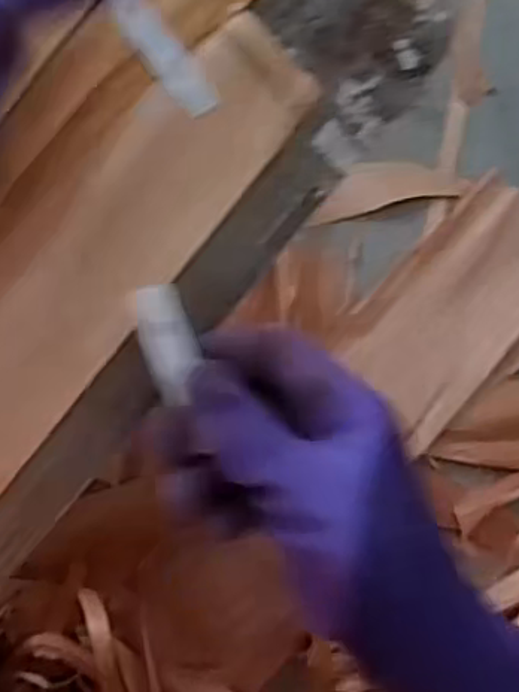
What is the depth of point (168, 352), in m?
0.31
